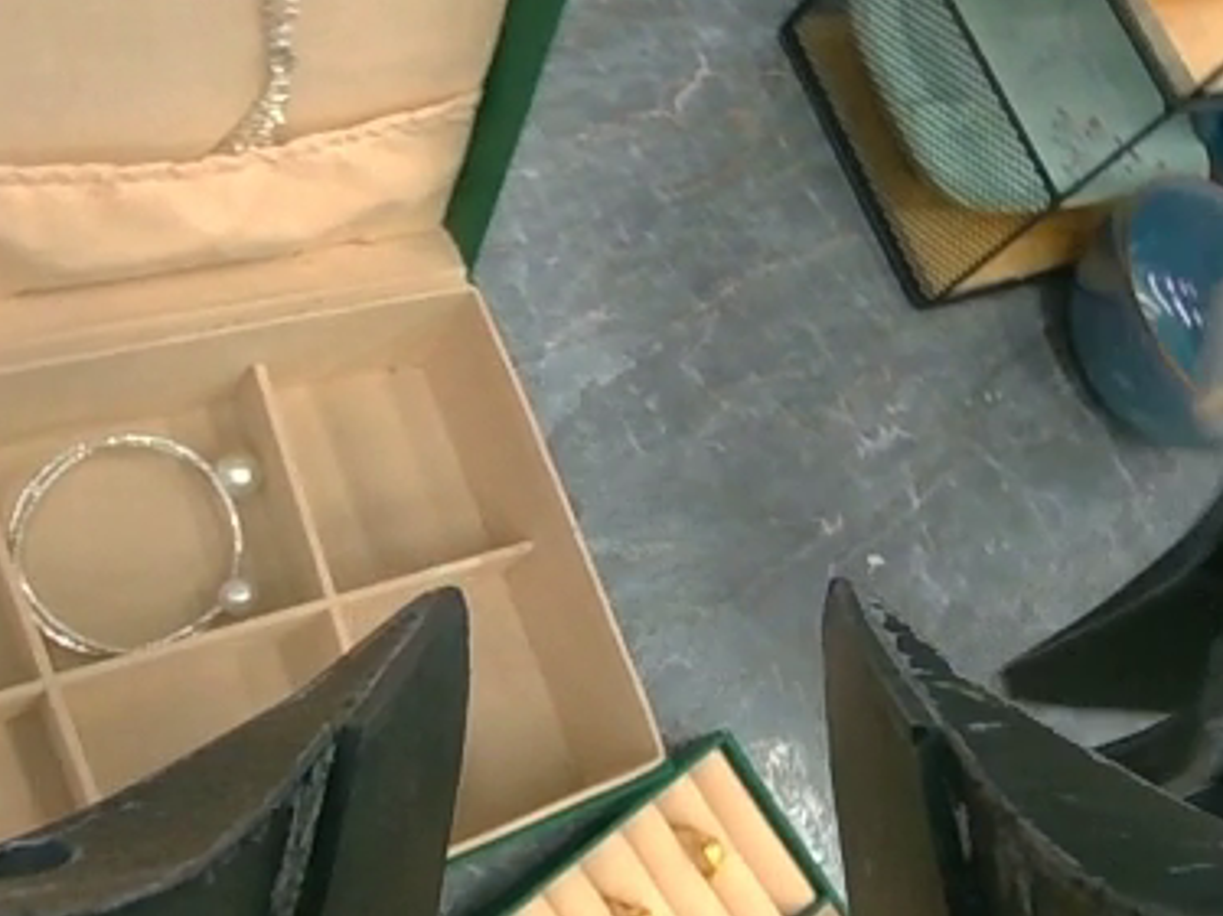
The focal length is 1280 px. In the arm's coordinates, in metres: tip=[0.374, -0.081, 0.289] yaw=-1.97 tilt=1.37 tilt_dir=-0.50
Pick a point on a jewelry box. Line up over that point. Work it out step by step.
Jewelry box: at (73, 40)
Spot straight below the gripper: (251, 899)
Error right in the picture ≈ -0.087 m
Error up in the picture ≈ 0.171 m
Picture right, in the arm's axes = (cos(yaw), sin(yaw)) = (cos(-1.97), sin(-1.97)) = (-0.389, -0.921)
Picture up, in the arm's axes = (-sin(yaw), cos(yaw)) = (0.921, -0.389)
Move = error right × picture right + error up × picture up = -0.087 × (-0.389, -0.921) + 0.171 × (0.921, -0.389) = (0.191, 0.014) m
Goal = tip + move = (0.374, -0.081) + (0.191, 0.014) = (0.565, -0.067) m
Length of the move = √(0.191² + 0.014²) = 0.192 m
Lined up before moving (within 0.02 m)? 0.192 ≥ 0.02, so no
